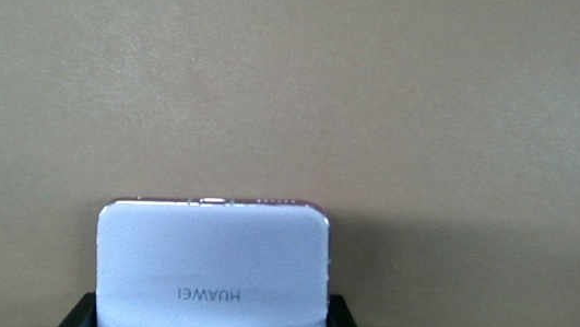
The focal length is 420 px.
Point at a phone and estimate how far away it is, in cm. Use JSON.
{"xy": [212, 284], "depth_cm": 13.0}
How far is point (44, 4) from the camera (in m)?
0.15
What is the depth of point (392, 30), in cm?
15.3
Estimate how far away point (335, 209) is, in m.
0.15
